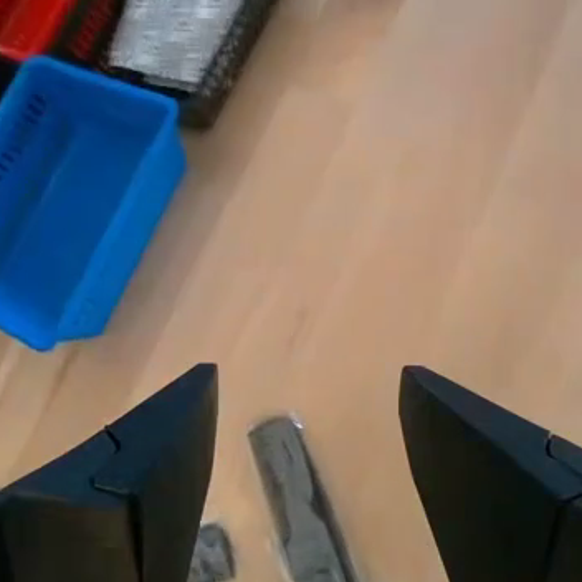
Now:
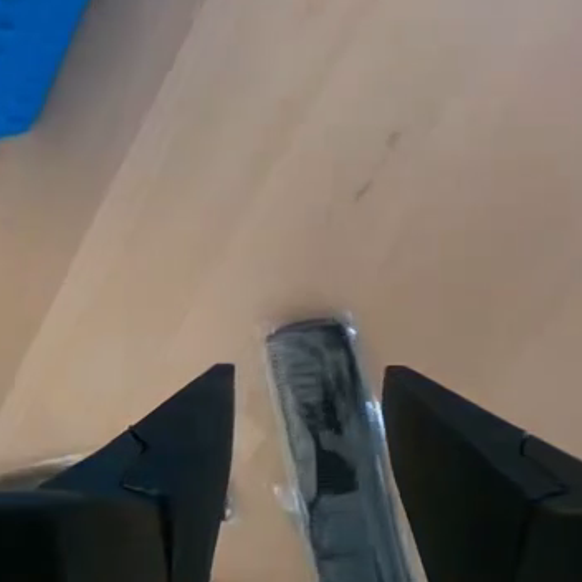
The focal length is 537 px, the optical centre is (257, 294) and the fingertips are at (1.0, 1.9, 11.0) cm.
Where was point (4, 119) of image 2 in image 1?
[91, 326]
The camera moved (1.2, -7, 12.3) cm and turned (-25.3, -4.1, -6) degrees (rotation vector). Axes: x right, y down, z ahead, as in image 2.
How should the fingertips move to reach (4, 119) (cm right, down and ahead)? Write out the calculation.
In image 1: (91, 326)
Lens distortion: small
Without the rotation = (91, 326) rotated by (25.3, 4.1, 6) degrees = (132, 63)
Disparity in x = 132 - 4 = 128 px
Pixels from centre = 132 - 257 = -125 px
Depth = (focal length * move right - pixels from centre * move ahead) / disparity = (537 * 1.2 - (-125) * 12.3) / 128 = (644.4 - (-1537.5)) / 128 = 2181.9 / 128 = 17.0 cm
Right of the camera = (x - centre x) * depth / focal length = (4 - 257) * 17.0 / 537 = -8.0 cm
Down from the camera = (y - centre y) * depth / focal length = (119 - 294) * 17.0 / 537 = -5.5 cm
Offset = (right, down, depth) - fingertips = (-8.0, -5.5, 17.0) - (1.0, 1.9, 11.0) = (-9.0, -7.4, 6.0) cm
Between the fingers? no
